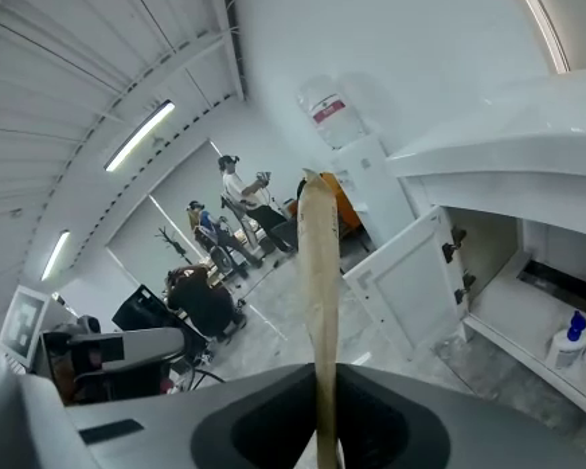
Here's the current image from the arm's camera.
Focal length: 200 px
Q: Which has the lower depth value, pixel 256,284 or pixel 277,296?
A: Pixel 277,296
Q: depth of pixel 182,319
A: Around 2.22 m
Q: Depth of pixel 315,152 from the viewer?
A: Around 2.38 m
